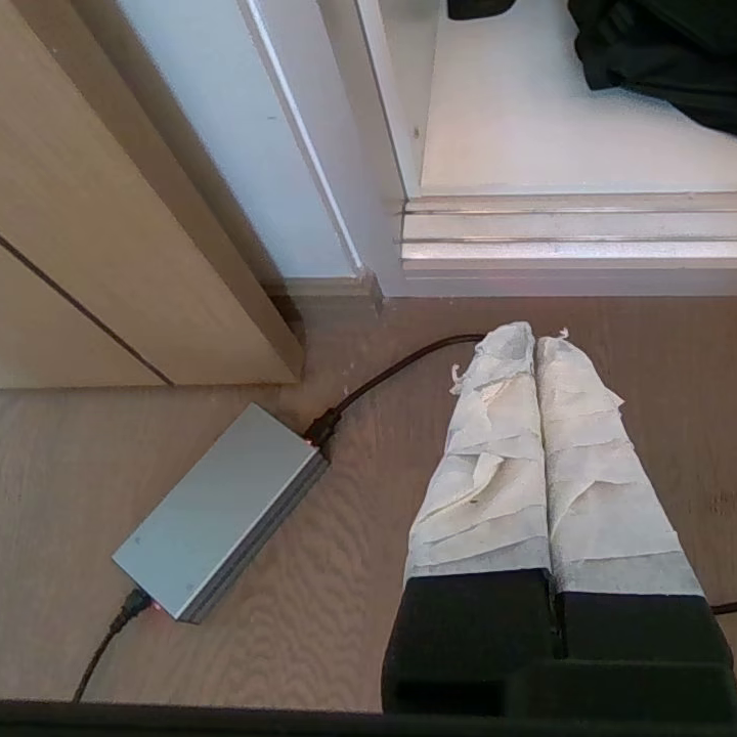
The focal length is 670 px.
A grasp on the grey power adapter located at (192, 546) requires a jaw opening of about 107 mm.
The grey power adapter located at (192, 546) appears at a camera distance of 648 mm.
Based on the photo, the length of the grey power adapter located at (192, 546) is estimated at 205 mm.
